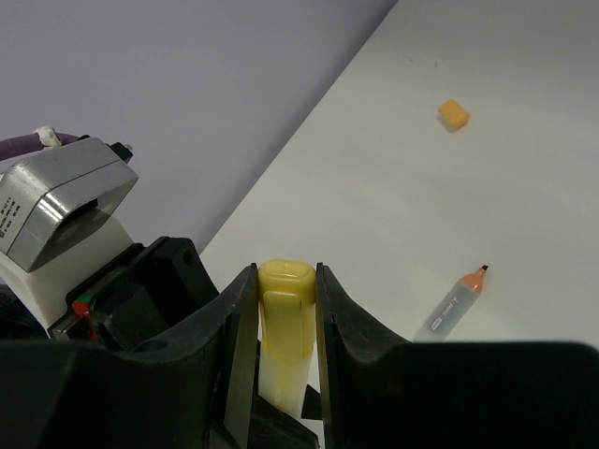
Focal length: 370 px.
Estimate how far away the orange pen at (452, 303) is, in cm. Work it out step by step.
Physical size ≈ 2.4 cm
Edges: (444, 297), (464, 314)
Size in pixels = √((464 − 444)² + (314 − 297)²) = 26 px
Depth = focal length × physical size ÷ size in pixels = 370 × 2.4 ÷ 26 = 34.2 cm
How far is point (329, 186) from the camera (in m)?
0.551
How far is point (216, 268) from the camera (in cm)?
62.0
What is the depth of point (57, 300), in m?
0.152
